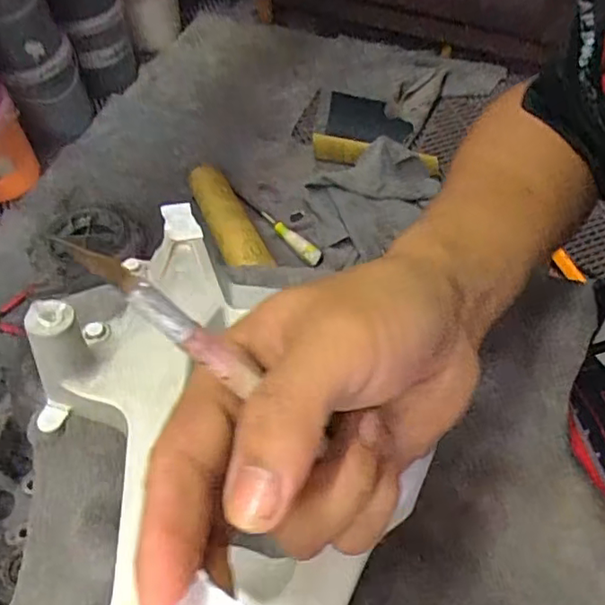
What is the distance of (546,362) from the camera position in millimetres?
391

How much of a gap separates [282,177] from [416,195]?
0.244 metres

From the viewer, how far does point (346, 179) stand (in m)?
1.063

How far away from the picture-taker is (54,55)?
1.030 metres

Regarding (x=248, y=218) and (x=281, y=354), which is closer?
(x=281, y=354)

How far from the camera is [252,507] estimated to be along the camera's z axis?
15.0cm

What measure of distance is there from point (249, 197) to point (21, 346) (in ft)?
1.522

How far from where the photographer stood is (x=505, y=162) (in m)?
0.307

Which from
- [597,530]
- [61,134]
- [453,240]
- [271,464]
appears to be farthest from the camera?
[61,134]

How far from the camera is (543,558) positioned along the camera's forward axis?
1.136 feet

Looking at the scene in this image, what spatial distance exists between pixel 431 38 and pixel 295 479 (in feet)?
4.576

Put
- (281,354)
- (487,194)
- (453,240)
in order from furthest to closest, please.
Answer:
1. (487,194)
2. (453,240)
3. (281,354)

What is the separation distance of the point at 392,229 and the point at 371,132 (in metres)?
0.247

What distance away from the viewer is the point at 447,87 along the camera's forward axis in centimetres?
122.0

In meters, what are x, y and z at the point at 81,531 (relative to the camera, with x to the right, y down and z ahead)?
(-0.144, 0.149, 0.385)

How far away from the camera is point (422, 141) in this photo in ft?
3.855

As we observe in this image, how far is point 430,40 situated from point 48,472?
1.284m

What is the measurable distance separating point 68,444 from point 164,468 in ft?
0.926

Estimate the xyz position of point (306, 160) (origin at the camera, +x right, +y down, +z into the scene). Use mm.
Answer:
(7, -264, 1097)

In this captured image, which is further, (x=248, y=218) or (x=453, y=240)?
(x=248, y=218)

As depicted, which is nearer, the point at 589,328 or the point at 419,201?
the point at 589,328

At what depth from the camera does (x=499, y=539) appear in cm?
36.3

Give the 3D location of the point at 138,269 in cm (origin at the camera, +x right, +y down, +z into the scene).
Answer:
(-11.2, -2.2, 40.6)
